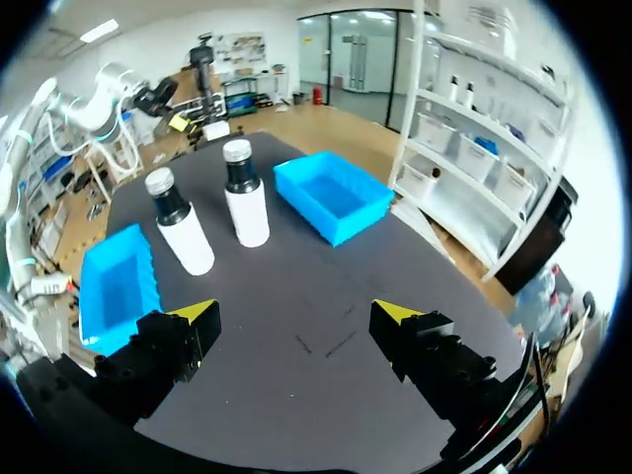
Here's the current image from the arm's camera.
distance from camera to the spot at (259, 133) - 79.3 cm
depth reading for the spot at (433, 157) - 117.8 cm
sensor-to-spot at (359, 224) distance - 40.0 cm
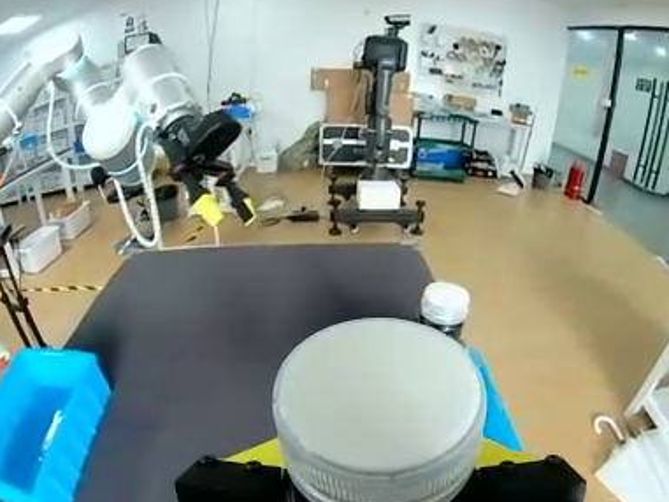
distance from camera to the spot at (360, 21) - 365.1 cm
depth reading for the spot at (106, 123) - 51.9 cm
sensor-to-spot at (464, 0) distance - 349.9 cm
